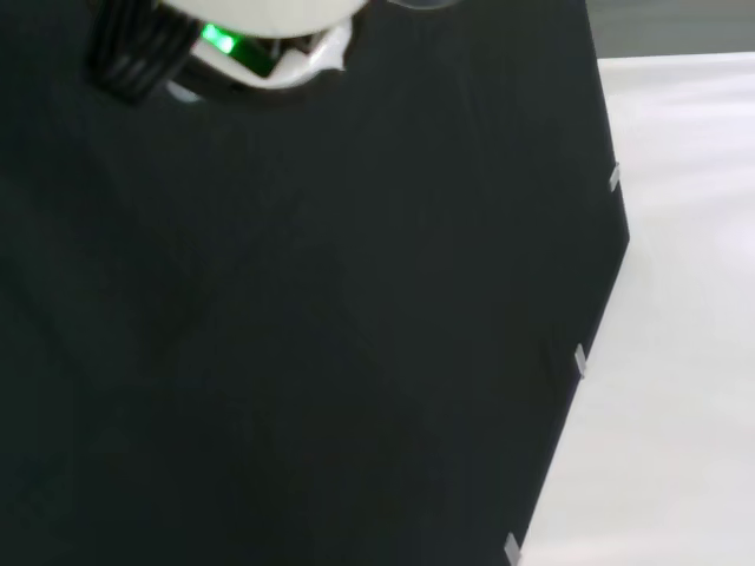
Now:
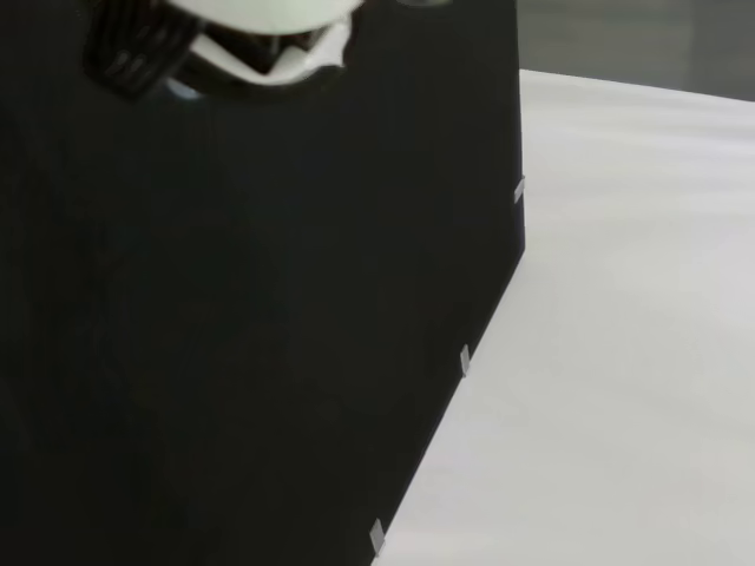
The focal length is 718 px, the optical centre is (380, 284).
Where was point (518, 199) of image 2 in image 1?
[615, 187]
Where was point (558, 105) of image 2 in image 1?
[645, 87]
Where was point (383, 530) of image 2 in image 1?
[518, 543]
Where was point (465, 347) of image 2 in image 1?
[579, 346]
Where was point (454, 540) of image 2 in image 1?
[595, 548]
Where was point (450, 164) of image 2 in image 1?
[535, 159]
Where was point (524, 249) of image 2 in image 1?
[629, 239]
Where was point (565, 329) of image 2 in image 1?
[686, 315]
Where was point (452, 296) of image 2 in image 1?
[557, 295]
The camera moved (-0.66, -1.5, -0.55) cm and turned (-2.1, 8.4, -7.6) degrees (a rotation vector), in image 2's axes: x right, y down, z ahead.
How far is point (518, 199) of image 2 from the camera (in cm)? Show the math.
Same point in image 1: (615, 187)
Lens distortion: small
Corrected for the turn = (615, 187) rotated by (2.1, -8.4, 7.6) degrees = (516, 188)
Shift in y = 188 - 199 = -11 px
Pixels from centre = 188 - 284 = -96 px
Depth = (focal length * move down - pixels from centre * move ahead) / shift = (718 * (-1.5) - (-96) * (-0.55)) / (-11) = (-1077 - 52.8) / (-11) = -1129.8 / (-11) = 102.7 cm
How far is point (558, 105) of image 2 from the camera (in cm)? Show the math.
Same point in image 1: (645, 87)
Lens distortion: small
Corrected for the turn = (645, 87) rotated by (2.1, -8.4, 7.6) degrees = (557, 97)
Shift in y = 97 - 105 = -8 px, too small to triangulate
Depth by eye ~ 137.9 cm
